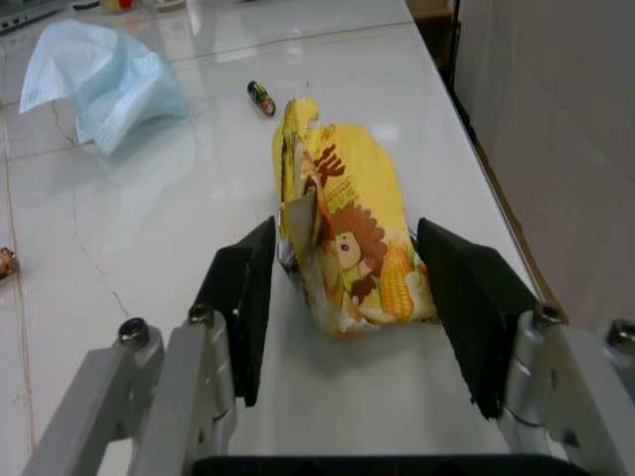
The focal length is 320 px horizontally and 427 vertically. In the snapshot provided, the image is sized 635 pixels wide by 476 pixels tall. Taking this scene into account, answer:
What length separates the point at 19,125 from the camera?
28.5 cm

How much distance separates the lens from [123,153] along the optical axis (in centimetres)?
23.2

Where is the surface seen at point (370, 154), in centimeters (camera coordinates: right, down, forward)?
(2.1, -2.4, 12.3)

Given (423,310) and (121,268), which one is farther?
(121,268)

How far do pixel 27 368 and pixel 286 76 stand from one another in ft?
0.807

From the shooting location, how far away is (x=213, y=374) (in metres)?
0.075

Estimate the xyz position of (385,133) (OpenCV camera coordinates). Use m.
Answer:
(0.047, -0.052, 0.211)

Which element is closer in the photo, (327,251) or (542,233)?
(327,251)

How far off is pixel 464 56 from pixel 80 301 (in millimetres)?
1990

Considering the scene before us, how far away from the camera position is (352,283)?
10.4cm

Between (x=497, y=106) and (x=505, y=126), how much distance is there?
0.347 feet

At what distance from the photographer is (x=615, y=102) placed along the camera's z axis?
28.64 inches

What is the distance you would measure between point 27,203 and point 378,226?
0.744ft

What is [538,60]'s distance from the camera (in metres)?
1.033

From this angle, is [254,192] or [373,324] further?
[254,192]

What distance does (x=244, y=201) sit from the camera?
0.179 meters

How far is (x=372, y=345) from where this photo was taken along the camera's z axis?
0.113 metres

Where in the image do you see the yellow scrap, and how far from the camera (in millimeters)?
(349,239), 108 millimeters
